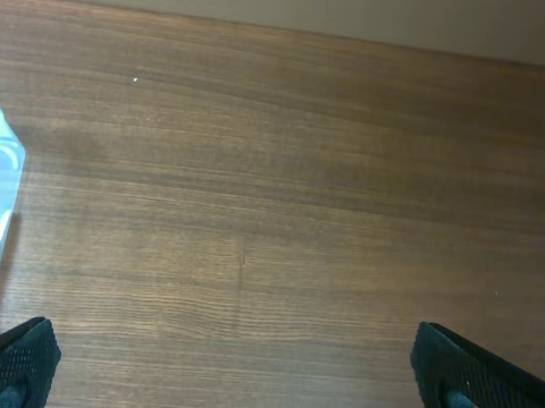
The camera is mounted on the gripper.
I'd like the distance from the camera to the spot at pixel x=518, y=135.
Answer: 0.529 metres
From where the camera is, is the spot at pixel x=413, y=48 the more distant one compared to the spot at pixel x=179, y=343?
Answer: yep
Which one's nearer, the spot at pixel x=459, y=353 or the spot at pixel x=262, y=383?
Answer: the spot at pixel x=459, y=353
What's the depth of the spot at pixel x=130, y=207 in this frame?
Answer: 0.362 metres
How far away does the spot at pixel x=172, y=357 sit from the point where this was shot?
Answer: 0.326 metres
